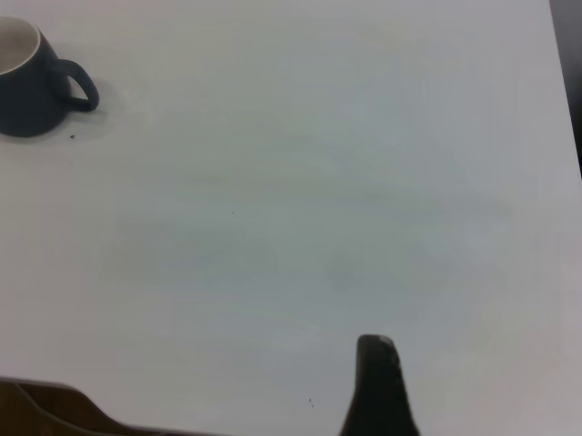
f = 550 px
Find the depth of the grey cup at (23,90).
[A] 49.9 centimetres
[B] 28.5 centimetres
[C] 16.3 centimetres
A
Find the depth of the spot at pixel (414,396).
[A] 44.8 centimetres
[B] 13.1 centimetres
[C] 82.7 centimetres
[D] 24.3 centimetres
A
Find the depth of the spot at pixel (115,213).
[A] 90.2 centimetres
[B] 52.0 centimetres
B
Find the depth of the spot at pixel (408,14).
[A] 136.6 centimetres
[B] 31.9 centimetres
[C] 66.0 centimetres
C
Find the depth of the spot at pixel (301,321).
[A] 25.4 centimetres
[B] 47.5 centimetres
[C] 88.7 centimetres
B
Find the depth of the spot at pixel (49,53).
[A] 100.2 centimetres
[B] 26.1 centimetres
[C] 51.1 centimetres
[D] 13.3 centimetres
C
